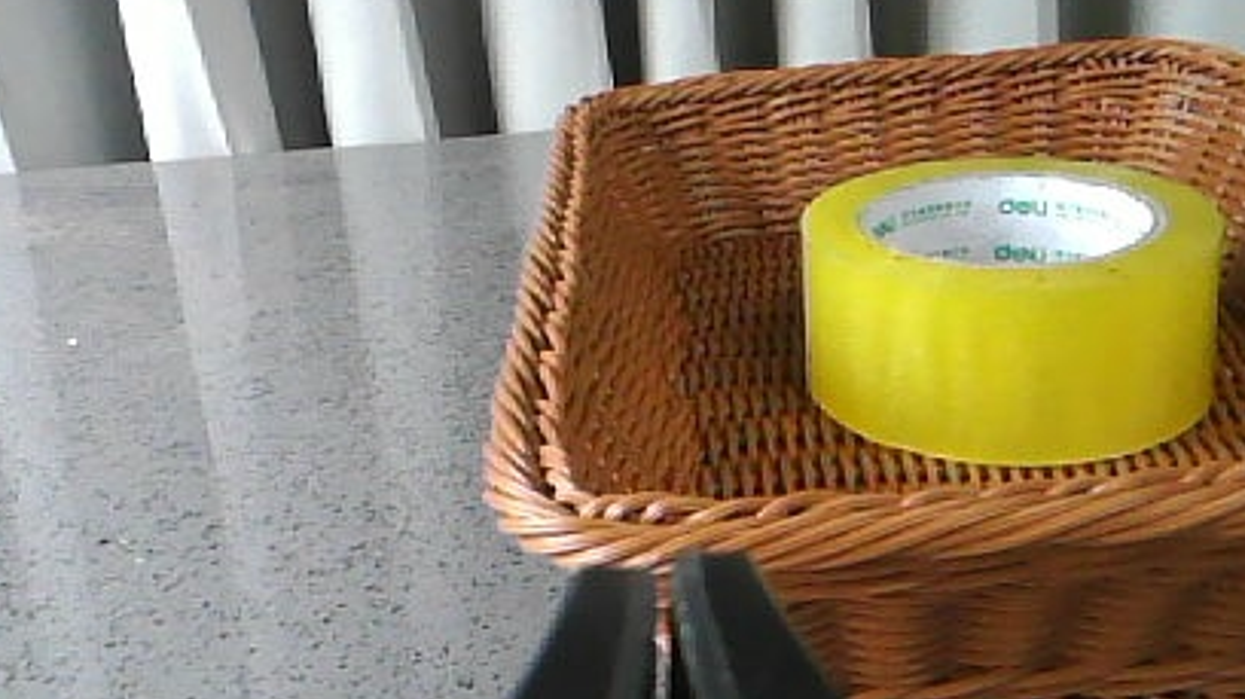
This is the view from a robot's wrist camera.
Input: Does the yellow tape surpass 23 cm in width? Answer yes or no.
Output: no
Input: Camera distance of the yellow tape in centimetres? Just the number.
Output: 36.2
